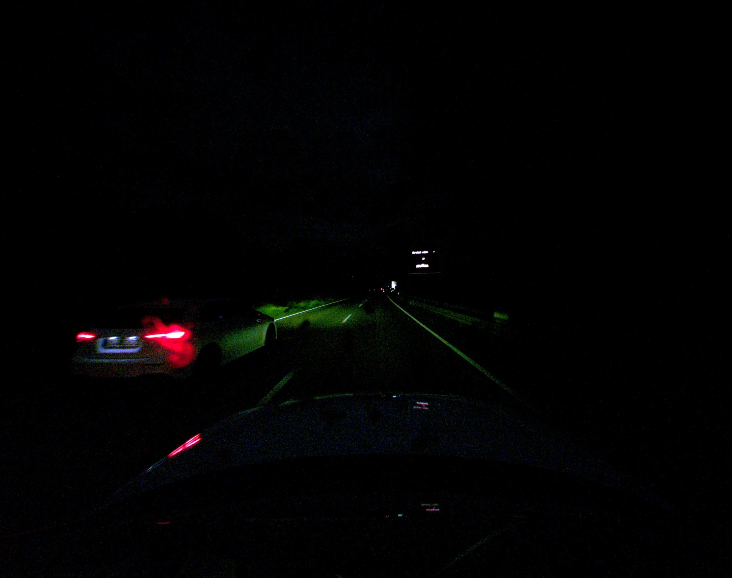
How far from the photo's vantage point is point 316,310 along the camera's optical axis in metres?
20.9

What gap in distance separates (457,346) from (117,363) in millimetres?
6583

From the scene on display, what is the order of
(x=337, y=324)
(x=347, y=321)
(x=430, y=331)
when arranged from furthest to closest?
(x=347, y=321), (x=337, y=324), (x=430, y=331)

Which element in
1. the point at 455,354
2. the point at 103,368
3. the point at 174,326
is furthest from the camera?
the point at 455,354

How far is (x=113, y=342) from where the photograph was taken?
10.3 feet

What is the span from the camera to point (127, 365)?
312 centimetres

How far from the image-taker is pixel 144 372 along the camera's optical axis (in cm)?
324

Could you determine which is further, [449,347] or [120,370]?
[449,347]

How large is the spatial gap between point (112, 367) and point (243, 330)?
271 centimetres

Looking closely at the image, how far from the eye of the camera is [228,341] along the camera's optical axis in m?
5.13

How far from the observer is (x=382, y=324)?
11656 mm

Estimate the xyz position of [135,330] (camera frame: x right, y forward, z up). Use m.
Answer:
(-2.91, 3.38, -0.53)

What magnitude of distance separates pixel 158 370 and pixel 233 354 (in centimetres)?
194

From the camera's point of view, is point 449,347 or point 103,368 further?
point 449,347

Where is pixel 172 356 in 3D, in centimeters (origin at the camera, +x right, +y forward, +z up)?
(-268, 370, -92)

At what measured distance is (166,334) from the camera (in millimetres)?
3722

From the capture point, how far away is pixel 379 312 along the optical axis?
17.8 m

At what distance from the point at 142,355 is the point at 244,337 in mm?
2486

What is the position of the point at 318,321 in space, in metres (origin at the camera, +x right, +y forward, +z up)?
(-2.50, 13.06, -1.63)

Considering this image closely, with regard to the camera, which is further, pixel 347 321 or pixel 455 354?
pixel 347 321

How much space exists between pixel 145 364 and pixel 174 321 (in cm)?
66

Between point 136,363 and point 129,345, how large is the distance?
216mm

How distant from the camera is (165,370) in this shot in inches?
139
